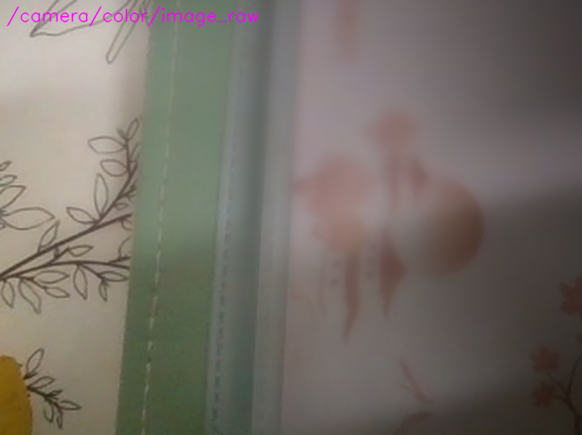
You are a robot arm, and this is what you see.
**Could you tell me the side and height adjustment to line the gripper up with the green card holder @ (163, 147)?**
Jog 2.9 cm to the left and 2.7 cm up.

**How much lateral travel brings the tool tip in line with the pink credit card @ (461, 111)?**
Something like 1.2 cm to the right.

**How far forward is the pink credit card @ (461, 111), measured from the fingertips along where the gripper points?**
Something like 1.5 cm.

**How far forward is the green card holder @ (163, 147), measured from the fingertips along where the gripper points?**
About 1.7 cm.

